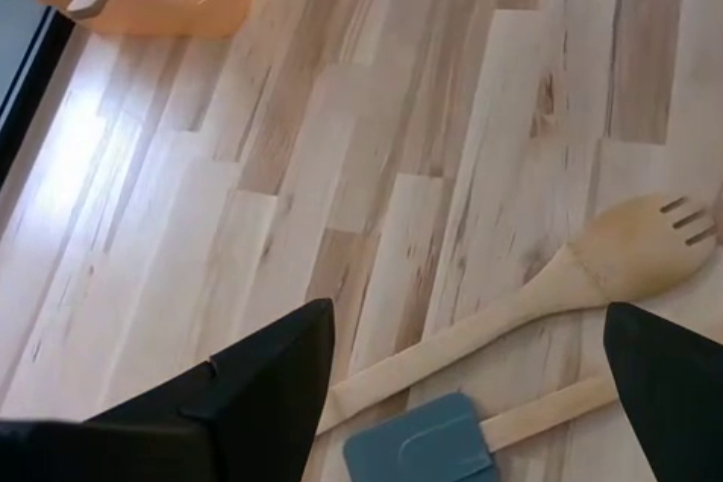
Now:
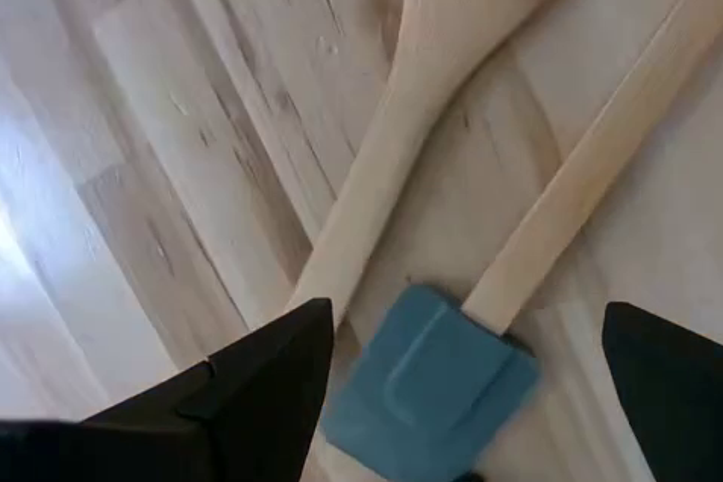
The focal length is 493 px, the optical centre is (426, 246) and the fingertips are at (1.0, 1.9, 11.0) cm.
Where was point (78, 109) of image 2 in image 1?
[359, 197]
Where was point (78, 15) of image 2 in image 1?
[396, 165]
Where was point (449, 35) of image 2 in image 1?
[559, 290]
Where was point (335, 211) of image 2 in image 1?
[446, 331]
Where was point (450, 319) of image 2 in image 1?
[469, 423]
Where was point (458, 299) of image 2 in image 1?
[481, 417]
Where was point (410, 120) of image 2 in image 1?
[515, 312]
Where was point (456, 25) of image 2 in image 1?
[565, 288]
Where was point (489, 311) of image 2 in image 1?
[493, 434]
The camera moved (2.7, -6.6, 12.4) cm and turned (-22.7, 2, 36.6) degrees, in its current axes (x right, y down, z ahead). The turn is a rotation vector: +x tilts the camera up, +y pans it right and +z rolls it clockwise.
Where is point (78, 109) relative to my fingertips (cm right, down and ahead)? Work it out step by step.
Match in image 1: (359, 197)
Lens distortion: small
Corrected for the turn = (359, 197) rotated by (22.7, -2, -36.6) degrees = (251, 59)
Disparity in x = 251 - 78 = 173 px
Pixels from centre = 251 - 426 = -175 px
Depth = (focal length * move right - pixels from centre * move ahead) / disparity = (493 * 2.7 - (-175) * 12.4) / 173 = (1331.1 - (-2170)) / 173 = 3501.1 / 173 = 20.2 cm
Right of the camera: about -14.5 cm
Down from the camera: about -5.7 cm
From the fingertips = (right, down, depth) - fingertips = (-14.5, -5.7, 20.2) - (1.0, 1.9, 11.0) = (-15.5, -7.6, 9.2) cm
Between the fingers? no
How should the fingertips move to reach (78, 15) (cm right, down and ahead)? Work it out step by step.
Match in image 1: (396, 165)
Lens distortion: small
Corrected for the turn = (396, 165) rotated by (22.7, -2, -36.6) degrees = (258, 0)
Disparity in x = 258 - 78 = 180 px
Pixels from centre = 258 - 426 = -168 px
Depth = (focal length * move right - pixels from centre * move ahead) / disparity = (493 * 2.7 - (-168) * 12.4) / 180 = (1331.1 - (-2083.2)) / 180 = 3414.3 / 180 = 19.0 cm
Right of the camera: about -13.7 cm
Down from the camera: about -9.0 cm
From the fingertips = (right, down, depth) - fingertips = (-13.7, -9.0, 19.0) - (1.0, 1.9, 11.0) = (-14.7, -10.9, 8.0) cm
Between the fingers? no
